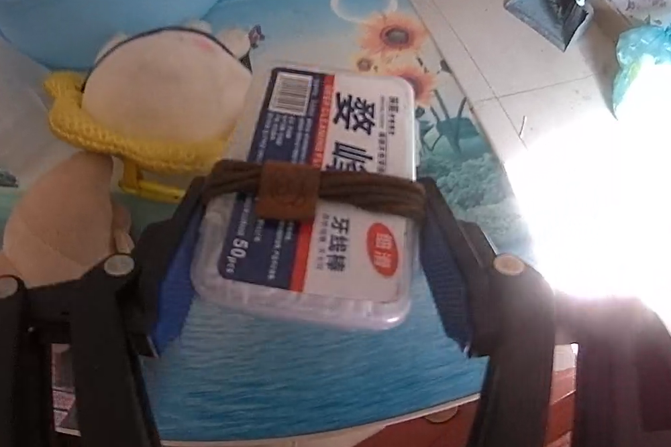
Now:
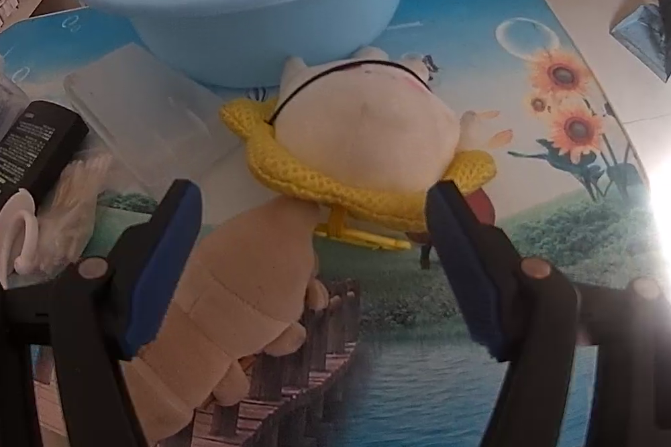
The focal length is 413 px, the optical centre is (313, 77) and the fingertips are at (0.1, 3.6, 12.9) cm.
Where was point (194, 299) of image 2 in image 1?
[12, 245]
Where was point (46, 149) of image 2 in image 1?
out of view
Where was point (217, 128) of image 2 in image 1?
[47, 101]
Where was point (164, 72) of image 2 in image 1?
[17, 58]
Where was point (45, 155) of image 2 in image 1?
out of view
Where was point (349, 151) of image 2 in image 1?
[130, 104]
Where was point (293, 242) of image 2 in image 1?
[87, 192]
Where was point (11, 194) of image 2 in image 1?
out of view
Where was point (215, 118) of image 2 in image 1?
[43, 91]
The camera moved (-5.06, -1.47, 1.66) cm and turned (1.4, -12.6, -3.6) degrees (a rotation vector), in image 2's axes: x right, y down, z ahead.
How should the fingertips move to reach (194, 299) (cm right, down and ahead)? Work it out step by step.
Match in image 1: (12, 245)
Lens distortion: too large to triangulate
Estimated depth ≈ 12.2 cm
Right of the camera ≈ -4.1 cm
Down from the camera ≈ 7.6 cm
Offset = (right, down, depth) - fingertips = (-4.1, 7.6, 12.2) - (0.1, 3.6, 12.9) = (-4.2, 4.0, -0.7) cm
Between the fingers? no
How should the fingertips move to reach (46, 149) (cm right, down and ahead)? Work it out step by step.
Match in image 1: out of view, so can't triangulate
Estimated depth ≈ 21.0 cm
Right of the camera ≈ -16.3 cm
Down from the camera ≈ 4.4 cm
Offset = (right, down, depth) - fingertips = (-16.3, 4.4, 21.0) - (0.1, 3.6, 12.9) = (-16.4, 0.8, 8.1) cm
Between the fingers? no
